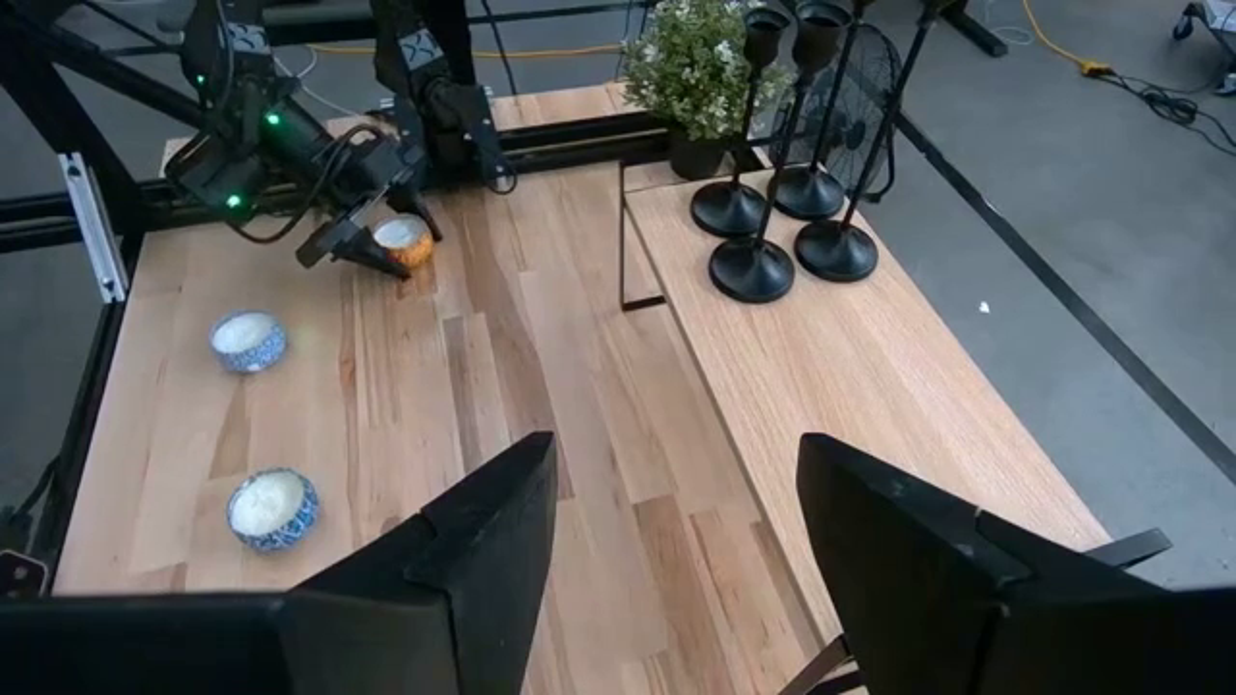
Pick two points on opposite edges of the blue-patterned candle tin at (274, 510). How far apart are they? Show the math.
True span: about 6.6 cm
Opposite edges: (245, 480), (302, 538)
Apparent span = sqrt((302 - 245)^2 + (538 - 480)^2) = 81 px
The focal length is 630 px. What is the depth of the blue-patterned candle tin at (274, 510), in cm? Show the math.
Depth = focal length * true span / apparent span = 630 * 6.6 / 81 = 51.3 cm
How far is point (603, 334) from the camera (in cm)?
65.2
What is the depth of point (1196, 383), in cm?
171.8
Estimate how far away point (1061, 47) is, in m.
2.871
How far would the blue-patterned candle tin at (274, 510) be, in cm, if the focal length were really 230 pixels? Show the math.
Depth = focal length * true span / apparent span = 230 * 6.6 / 81 = 18.7 cm
